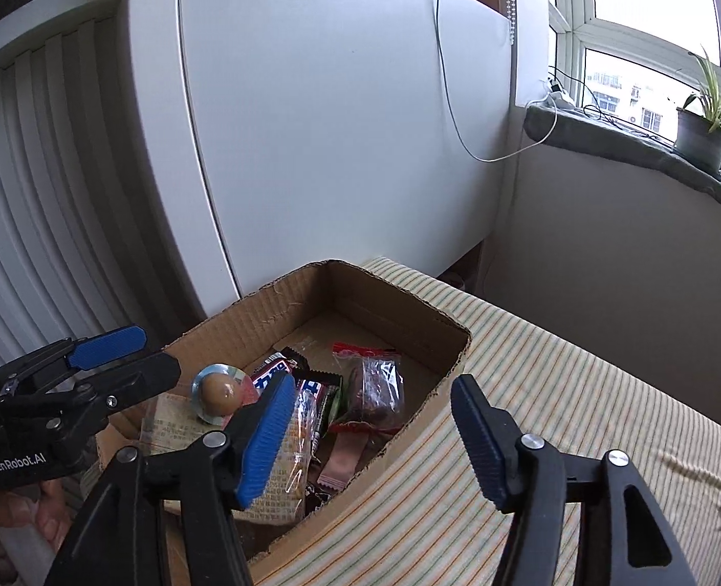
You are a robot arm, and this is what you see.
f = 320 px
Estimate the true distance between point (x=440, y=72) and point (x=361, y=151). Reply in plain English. The vector from point (x=440, y=72) to point (x=361, y=151) has a length of 186 millimetres.
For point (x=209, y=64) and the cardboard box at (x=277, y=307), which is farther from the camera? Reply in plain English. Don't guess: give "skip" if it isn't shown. For point (x=209, y=64) versus the cardboard box at (x=277, y=307), the deeper object is the cardboard box at (x=277, y=307).
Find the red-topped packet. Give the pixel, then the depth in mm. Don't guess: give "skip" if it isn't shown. (x=374, y=384), 211 millimetres
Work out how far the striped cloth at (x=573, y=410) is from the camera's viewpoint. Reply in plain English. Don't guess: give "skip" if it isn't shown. The striped cloth at (x=573, y=410) appears at a camera distance of 212 millimetres.
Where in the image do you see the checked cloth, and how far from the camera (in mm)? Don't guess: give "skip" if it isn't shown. skip
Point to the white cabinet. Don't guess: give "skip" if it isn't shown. (x=343, y=154)
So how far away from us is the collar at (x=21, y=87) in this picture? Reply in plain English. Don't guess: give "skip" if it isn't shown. skip
